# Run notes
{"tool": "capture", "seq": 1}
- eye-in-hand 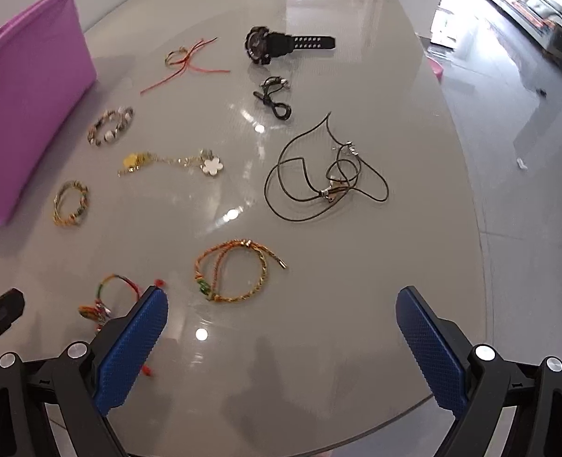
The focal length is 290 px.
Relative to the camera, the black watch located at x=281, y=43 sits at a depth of 304mm.
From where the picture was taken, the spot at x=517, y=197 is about 1077mm away.
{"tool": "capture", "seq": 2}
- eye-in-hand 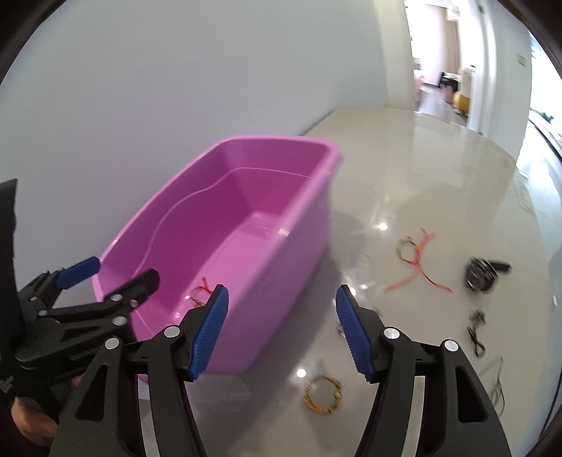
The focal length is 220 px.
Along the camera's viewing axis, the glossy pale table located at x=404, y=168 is 479mm out.
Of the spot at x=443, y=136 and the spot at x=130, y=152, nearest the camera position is the spot at x=130, y=152.
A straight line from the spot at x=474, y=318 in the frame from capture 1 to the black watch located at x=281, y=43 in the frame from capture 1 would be 363mm long.
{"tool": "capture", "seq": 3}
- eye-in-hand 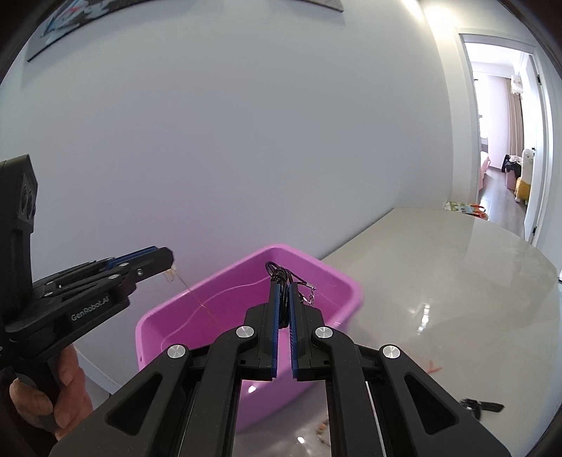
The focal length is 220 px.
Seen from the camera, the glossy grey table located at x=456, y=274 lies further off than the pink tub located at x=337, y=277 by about 120mm.
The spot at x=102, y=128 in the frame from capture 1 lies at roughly 299mm from the camera.
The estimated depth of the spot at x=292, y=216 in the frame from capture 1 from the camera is 238mm.
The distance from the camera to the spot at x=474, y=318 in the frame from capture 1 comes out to 192mm.
